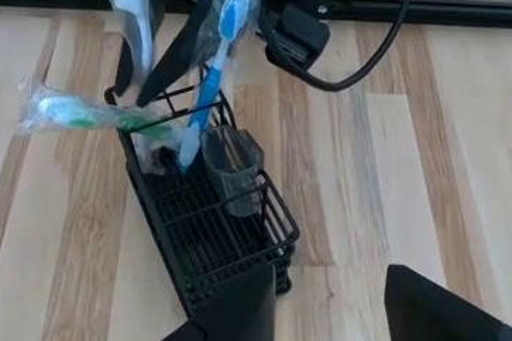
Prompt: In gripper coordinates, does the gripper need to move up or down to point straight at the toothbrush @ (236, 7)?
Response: Up

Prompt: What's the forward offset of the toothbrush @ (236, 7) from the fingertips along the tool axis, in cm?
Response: 18.1 cm

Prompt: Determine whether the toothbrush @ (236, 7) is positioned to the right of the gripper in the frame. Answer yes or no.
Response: No

